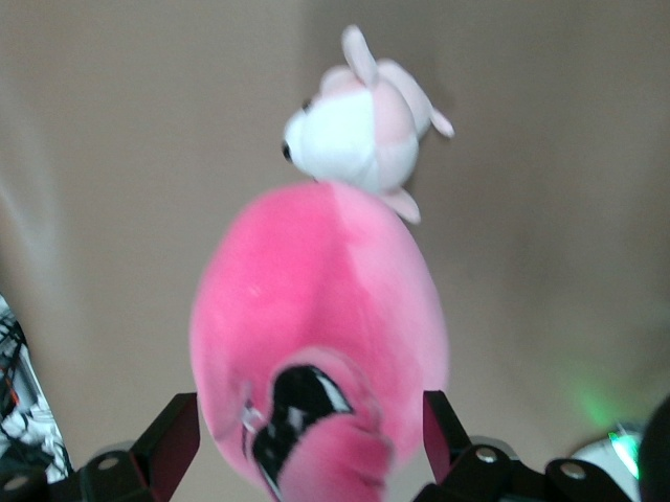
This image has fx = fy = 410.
Q: Would you say the pale pink-and-white puppy plush located at x=361, y=132 is behind point x=133, y=358, depth-wise, from the camera's view?
A: Nope
Q: which one is more distant point x=149, y=194 or the toy located at x=315, y=303
A: point x=149, y=194
Q: Is point x=326, y=17 farther from the camera than point x=72, y=301, or is it the other way around?
A: point x=72, y=301
Q: Camera distance of point x=191, y=212? (in centimeters) Roughly is fine. Leave out the unit.
A: 51
